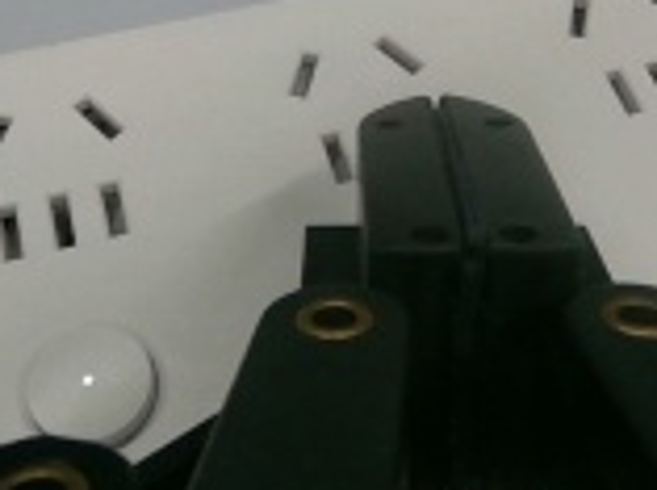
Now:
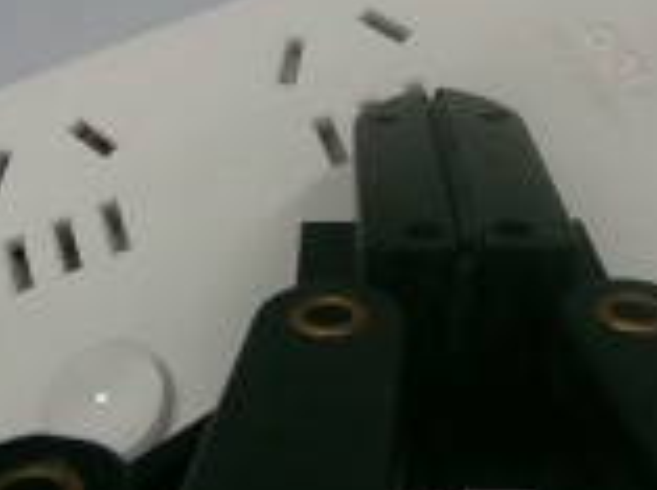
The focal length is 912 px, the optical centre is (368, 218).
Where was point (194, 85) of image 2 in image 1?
[482, 24]
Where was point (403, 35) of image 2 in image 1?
out of view
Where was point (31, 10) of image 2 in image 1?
out of view
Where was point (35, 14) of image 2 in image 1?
out of view
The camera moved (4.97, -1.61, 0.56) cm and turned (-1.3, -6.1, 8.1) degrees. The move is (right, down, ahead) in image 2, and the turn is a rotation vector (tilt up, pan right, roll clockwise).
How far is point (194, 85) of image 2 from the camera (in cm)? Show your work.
In image 1: (482, 24)
Lens distortion: small
Without the rotation = (482, 24) rotated by (1.3, 6.1, -8.1) degrees = (552, -23)
Disparity in x = 552 - 194 = 358 px
Pixels from centre = 552 - 368 = 184 px
Depth = (focal length * move right - pixels from centre * move ahead) / disparity = (912 * 4.97 - 184 * 0.56) / 358 = (4532.64 - 103.04) / 358 = 4429.6 / 358 = 12.4 cm
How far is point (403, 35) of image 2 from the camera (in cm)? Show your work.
In image 1: out of view, so can't triangulate
Depth ≈ 12.4 cm
